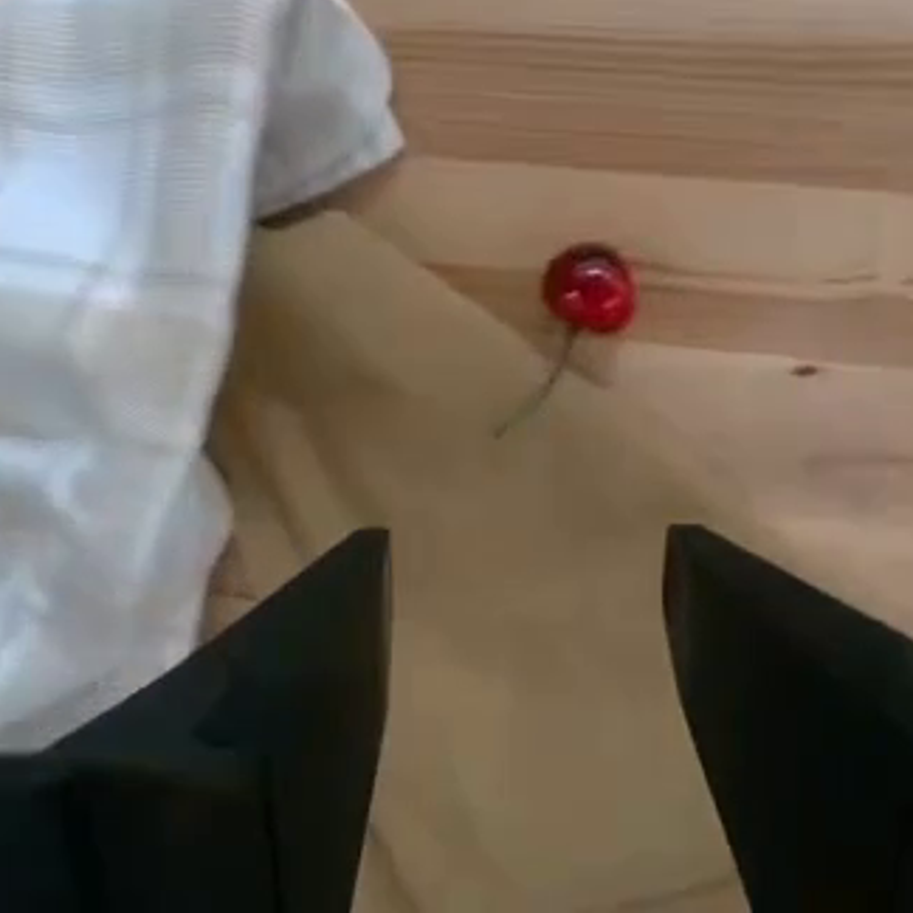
- What is the remaining forward travel for the fingers to reach the small glossy red cherry seen at [587, 291], in m?
- 0.131 m
- What is the distance that the fingertips are from the soft brown cloth seen at [494, 601], in m?
- 0.149 m
- Could you tell me the side and height adjustment to line the gripper up with the small glossy red cherry seen at [587, 291], in m?
- right: 0.023 m and up: 0.001 m
